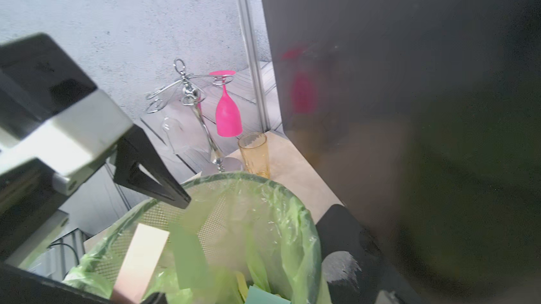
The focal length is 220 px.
Along the gripper's pointing direction, the pale green note located at x=189, y=258 lies ahead of the fingertips by 12.9 cm.
The forward distance from the fingertips along the approach axis to the pink sticky note located at x=138, y=262 is 4.2 cm.
To grasp the pink sticky note located at x=138, y=262, the jaws have to slide left.
With respect to the gripper tips, the lateral displacement of the pale green note located at x=189, y=258 is 10.7 cm left.
